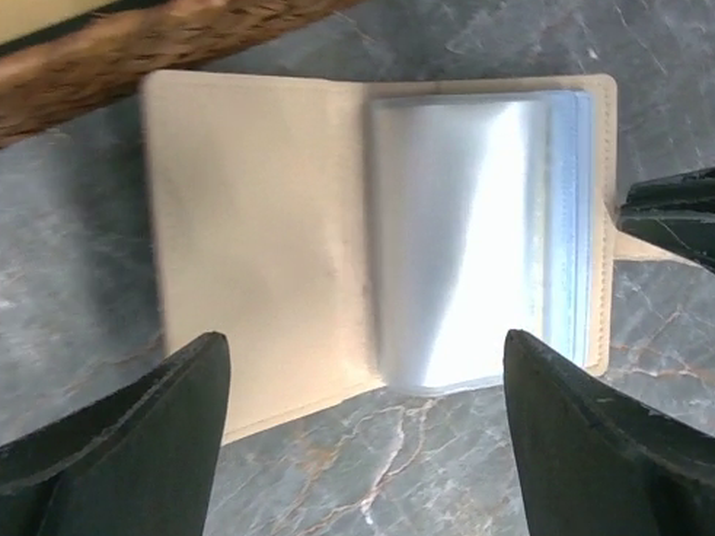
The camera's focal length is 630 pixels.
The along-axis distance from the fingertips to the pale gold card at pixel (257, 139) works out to 6.2 cm.
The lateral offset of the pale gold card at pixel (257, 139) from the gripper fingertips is 3.1 cm left.
